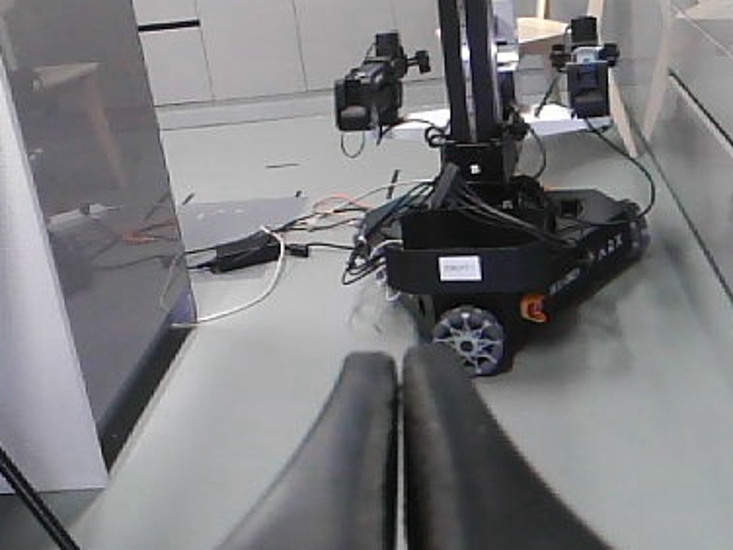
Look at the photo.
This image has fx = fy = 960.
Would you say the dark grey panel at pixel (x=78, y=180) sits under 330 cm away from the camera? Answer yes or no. Yes
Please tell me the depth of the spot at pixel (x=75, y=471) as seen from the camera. 185 cm
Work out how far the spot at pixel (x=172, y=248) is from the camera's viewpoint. 231 cm
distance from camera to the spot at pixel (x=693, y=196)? 227 cm
